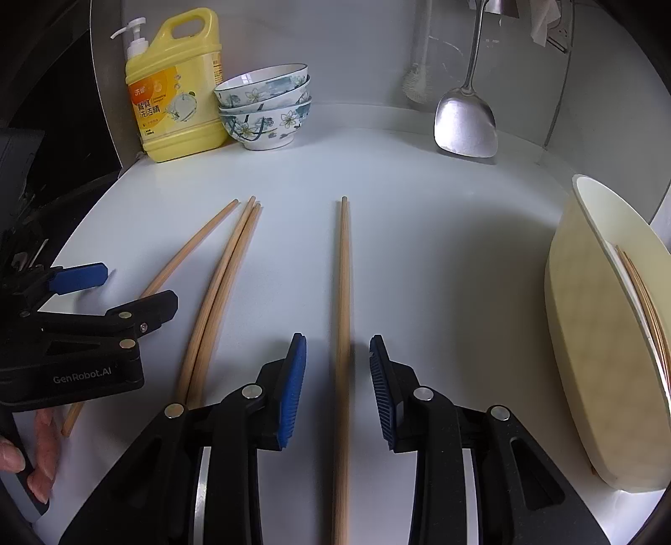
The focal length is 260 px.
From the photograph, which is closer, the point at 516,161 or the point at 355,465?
the point at 355,465

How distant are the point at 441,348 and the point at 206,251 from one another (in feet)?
0.555

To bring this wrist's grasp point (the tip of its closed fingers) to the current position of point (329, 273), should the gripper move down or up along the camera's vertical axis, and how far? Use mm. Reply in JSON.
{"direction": "up", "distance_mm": 44}

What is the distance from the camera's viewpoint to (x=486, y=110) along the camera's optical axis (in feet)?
0.775

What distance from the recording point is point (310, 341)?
0.132 metres

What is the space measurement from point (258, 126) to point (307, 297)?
0.707 feet

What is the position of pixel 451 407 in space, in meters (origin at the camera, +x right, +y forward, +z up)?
(0.035, 0.067, -0.037)

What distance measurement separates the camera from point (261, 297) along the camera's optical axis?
148 mm

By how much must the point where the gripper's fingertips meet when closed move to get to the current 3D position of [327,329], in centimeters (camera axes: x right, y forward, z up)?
(-0.6, 0.7, 1.3)

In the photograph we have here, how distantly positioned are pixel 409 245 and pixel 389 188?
77mm

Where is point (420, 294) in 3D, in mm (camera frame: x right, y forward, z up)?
(51, 152, -6)

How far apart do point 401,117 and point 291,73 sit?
19.1 cm

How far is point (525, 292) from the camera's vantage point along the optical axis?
0.154m

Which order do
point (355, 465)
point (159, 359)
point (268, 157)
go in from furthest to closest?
point (268, 157) → point (159, 359) → point (355, 465)

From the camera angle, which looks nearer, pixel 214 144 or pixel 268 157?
pixel 268 157

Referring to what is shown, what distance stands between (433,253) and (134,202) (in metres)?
0.324

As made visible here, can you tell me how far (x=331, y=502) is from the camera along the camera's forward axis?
82 mm

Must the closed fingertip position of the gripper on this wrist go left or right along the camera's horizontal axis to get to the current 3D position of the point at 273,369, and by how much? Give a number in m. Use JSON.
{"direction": "left", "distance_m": 0.025}

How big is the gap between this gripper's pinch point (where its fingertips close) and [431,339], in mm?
52

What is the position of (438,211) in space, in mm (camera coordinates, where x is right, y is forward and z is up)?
(88, 207, 65)

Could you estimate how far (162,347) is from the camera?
12.4 centimetres

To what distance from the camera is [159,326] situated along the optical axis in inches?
4.63

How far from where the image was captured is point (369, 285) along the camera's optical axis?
155mm

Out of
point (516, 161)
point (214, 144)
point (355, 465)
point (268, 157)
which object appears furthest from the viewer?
point (516, 161)

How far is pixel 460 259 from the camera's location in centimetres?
17.1

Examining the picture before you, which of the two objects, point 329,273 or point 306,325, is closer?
point 306,325

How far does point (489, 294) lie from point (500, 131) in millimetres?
360
